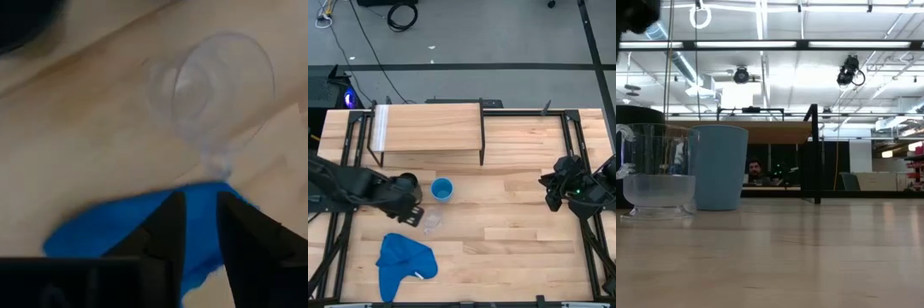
(1) Depth estimate for the blue cloth at column 104, row 224, please.
[A] 70.3 cm
[B] 25.3 cm
[C] 117.3 cm
[D] 42.2 cm
Solution: [B]
(2) Depth estimate for pixel column 305, row 61, please.
[A] 10.6 cm
[B] 17.2 cm
[C] 6.5 cm
[D] 28.0 cm
Solution: [D]
(3) Depth estimate for pixel column 305, row 140, please.
[A] 12.0 cm
[B] 30.7 cm
[C] 19.2 cm
Solution: [B]
